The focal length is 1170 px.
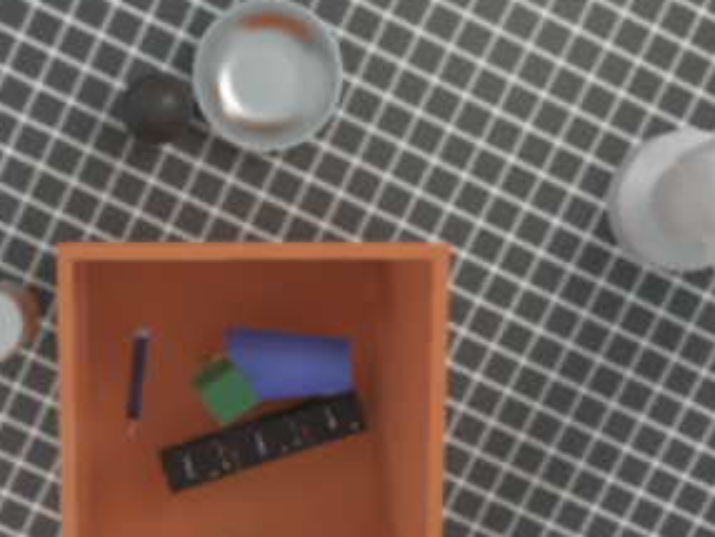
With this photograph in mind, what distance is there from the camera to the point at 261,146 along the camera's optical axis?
108.3cm

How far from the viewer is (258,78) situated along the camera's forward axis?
1.104 meters

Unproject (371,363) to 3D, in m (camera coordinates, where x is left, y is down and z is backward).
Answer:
(-0.013, 0.091, -1.132)

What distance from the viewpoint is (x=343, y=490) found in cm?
113.1

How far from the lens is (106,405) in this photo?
1087mm

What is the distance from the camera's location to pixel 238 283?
3.632 feet

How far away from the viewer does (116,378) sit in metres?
1.088

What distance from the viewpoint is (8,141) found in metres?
1.068

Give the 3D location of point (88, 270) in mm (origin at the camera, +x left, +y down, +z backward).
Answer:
(252, 1, -1081)

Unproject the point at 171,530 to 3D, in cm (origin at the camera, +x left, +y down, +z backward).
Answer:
(17.8, 25.4, -110.2)

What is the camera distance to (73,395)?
0.870m

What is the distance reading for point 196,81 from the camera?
3.507ft
